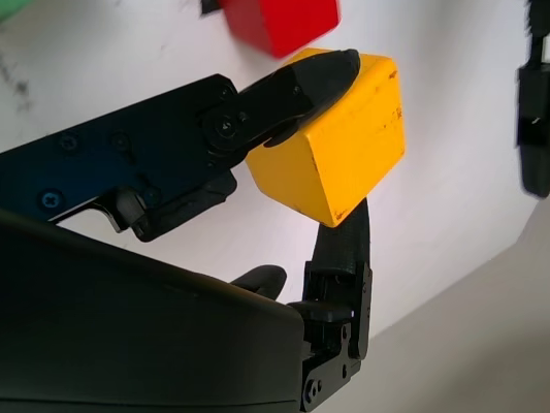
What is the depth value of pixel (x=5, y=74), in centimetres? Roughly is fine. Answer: 19 cm.
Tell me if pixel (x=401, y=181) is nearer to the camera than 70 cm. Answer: Yes.
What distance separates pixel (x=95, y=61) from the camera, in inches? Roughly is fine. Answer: 8 in.
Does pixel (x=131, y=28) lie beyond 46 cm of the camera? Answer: No.
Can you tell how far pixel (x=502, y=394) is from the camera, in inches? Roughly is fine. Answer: 35 in.
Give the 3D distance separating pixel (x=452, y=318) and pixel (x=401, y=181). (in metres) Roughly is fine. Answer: 0.54 m.
